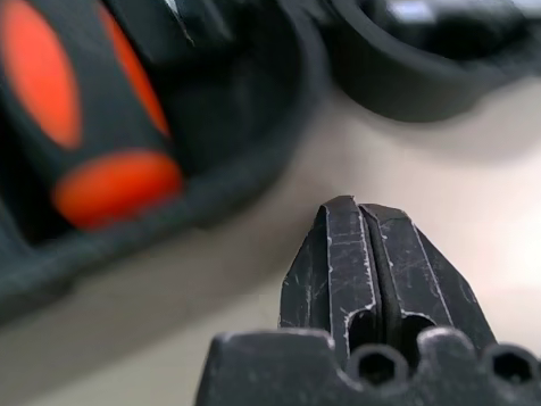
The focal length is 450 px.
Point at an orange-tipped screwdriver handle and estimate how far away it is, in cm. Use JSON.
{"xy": [69, 114], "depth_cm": 7.6}
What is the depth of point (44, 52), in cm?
7.7
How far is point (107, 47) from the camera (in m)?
0.084
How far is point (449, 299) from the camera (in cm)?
6.5
